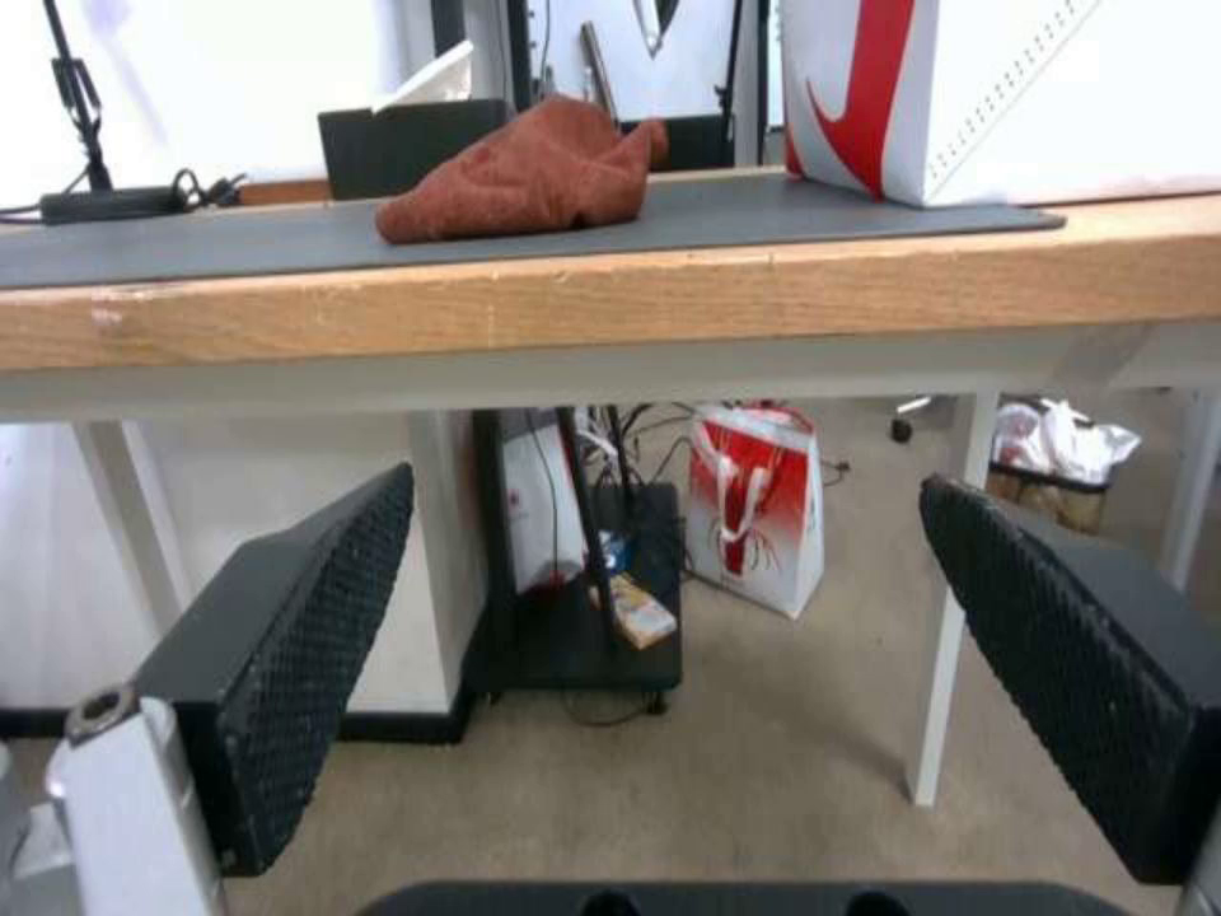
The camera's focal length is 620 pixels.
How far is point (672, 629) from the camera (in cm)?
123.7
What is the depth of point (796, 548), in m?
1.344
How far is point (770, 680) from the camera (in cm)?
124.9
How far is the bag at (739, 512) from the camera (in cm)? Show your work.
Physical span ≈ 31.1 cm
Opposite edges: (687, 511), (822, 514)
Span in pixels = sqrt((822 - 687)^2 + (514 - 511)^2) = 135 px
Distance from the camera = focal length * physical span / span in pixels = 620 * 31.1 / 135 = 142.8 cm
